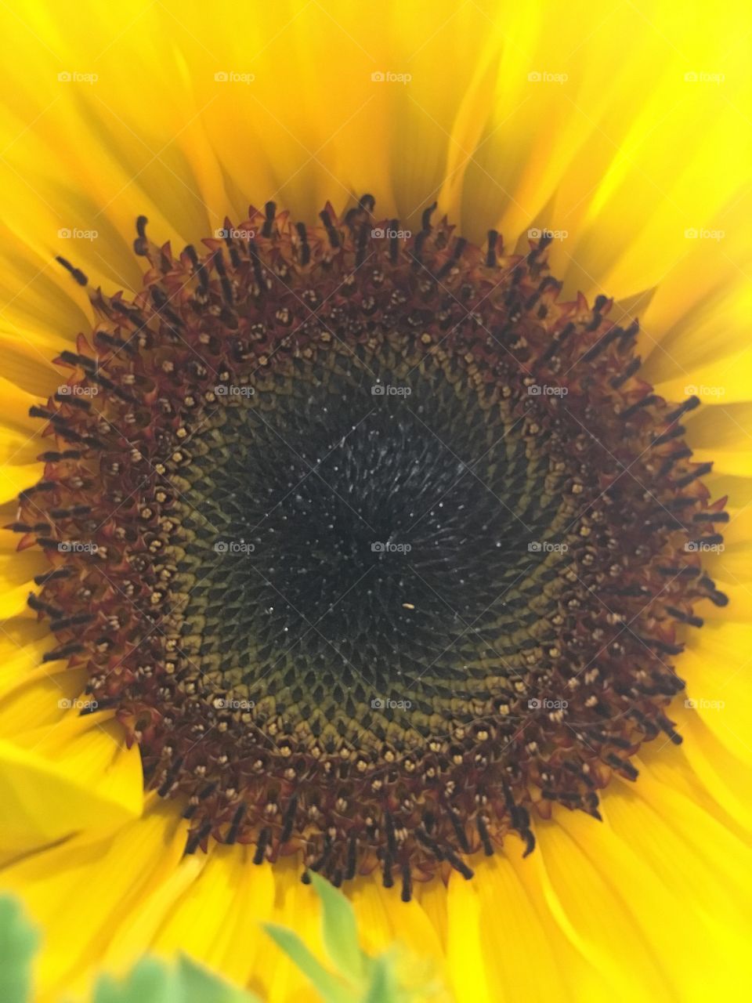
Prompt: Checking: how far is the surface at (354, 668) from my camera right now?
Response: 7.8 in

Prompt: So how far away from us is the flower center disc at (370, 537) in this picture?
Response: 7.6 in

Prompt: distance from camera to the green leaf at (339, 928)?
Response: 7.2 in

